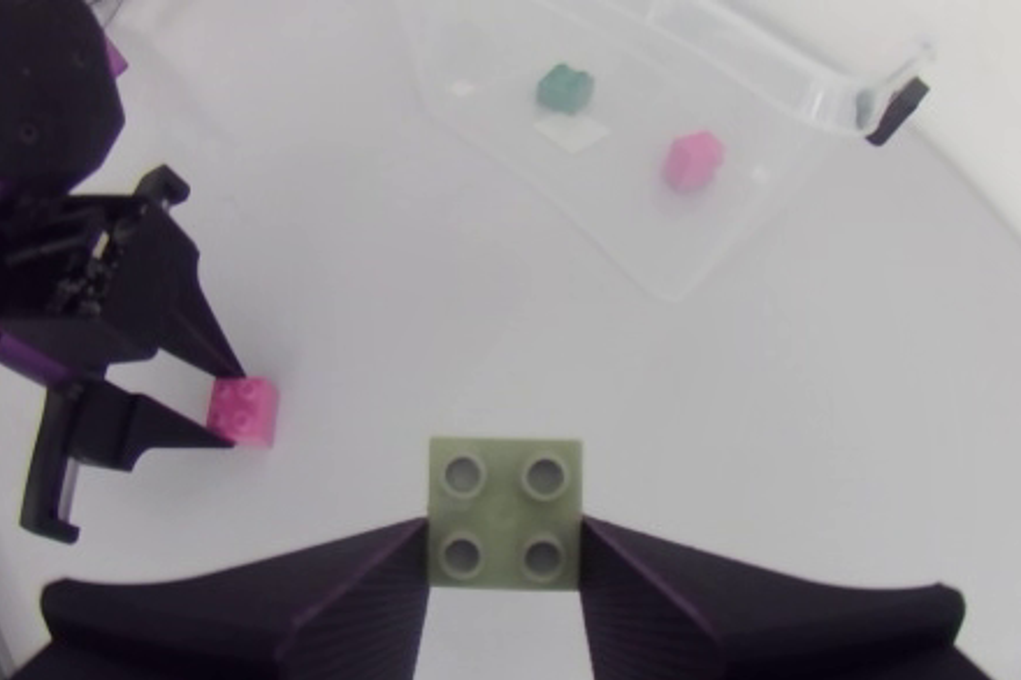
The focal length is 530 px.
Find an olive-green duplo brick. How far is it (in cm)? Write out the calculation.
Pixel: (507, 493)
Edges: (427, 512), (581, 515)
Apparent size = √((581 - 427)² + (515 - 512)²) = 154 px
Physical size ≈ 3.0 cm
Distance from the camera = focal length × physical size / apparent size = 530 × 3.0 / 154 = 10.3 cm
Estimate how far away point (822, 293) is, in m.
0.294
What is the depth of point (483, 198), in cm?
30.7
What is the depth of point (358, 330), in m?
0.272
